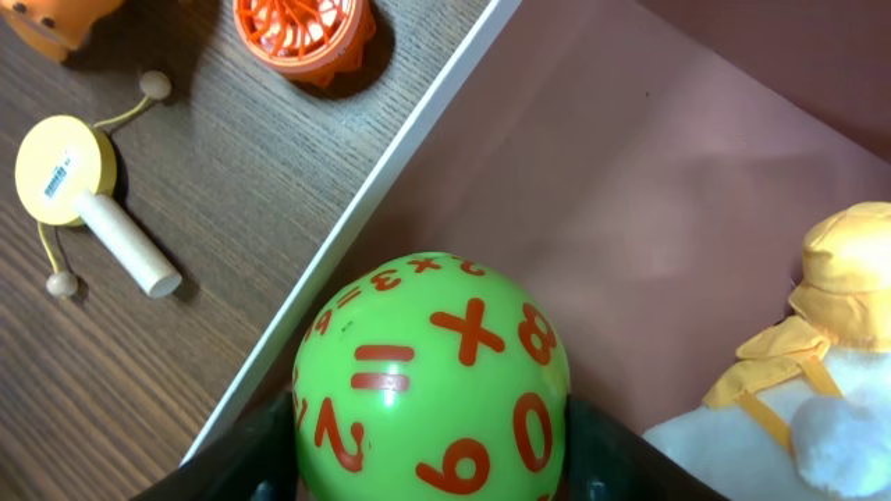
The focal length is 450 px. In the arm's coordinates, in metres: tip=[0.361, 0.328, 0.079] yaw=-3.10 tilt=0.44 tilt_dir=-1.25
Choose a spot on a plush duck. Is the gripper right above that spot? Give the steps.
Plush duck: at (784, 439)
Spot straight below the gripper: (440, 414)
Offset right in the picture ≈ 0.086 m
Offset up in the picture ≈ -0.015 m
Picture right, in the arm's axes = (cos(yaw), sin(yaw)) = (cos(-3.10), sin(-3.10)) = (-0.999, -0.042)
Picture up, in the arm's axes = (-sin(yaw), cos(yaw)) = (0.042, -0.999)
Move = offset right × picture right + offset up × picture up = 0.086 × (-0.999, -0.042) + (-0.015) × (0.042, -0.999) = (-0.087, 0.011) m
New position = tip + move = (0.361, 0.328) + (-0.087, 0.011) = (0.274, 0.339) m
Length of the move = √((-0.087)² + 0.011²) = 0.088 m
Lined up (within 0.02 m)? 0.088 ≥ 0.02, so no
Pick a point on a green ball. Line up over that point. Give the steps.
Green ball: at (432, 368)
Spot straight below the gripper: (440, 414)
Offset right in the picture ≈ 0.001 m
Offset up in the picture ≈ 0.015 m
Picture right, in the arm's axes = (cos(yaw), sin(yaw)) = (cos(-3.10), sin(-3.10)) = (-0.999, -0.042)
Picture up, in the arm's axes = (-sin(yaw), cos(yaw)) = (0.042, -0.999)
Move = offset right × picture right + offset up × picture up = 0.001 × (-0.999, -0.042) + 0.015 × (0.042, -0.999) = (0.000, -0.015) m
New position = tip + move = (0.361, 0.328) + (0.000, -0.015) = (0.361, 0.313) m
Length of the move = √(0.000² + (-0.015)²) = 0.015 m
Lined up before the move (within 0.02 m)? 0.015 < 0.02, so yes
